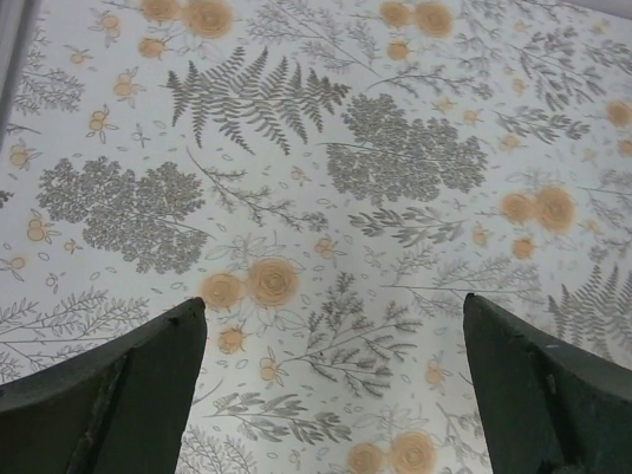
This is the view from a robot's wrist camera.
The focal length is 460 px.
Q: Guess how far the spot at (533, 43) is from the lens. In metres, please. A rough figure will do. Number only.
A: 0.47
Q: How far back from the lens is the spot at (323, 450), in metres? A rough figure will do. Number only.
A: 0.36
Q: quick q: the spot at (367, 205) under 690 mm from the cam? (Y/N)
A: Y
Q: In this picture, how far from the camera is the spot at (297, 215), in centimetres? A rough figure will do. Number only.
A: 39
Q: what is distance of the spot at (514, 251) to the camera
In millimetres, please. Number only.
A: 420
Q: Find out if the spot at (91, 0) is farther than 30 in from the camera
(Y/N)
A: N
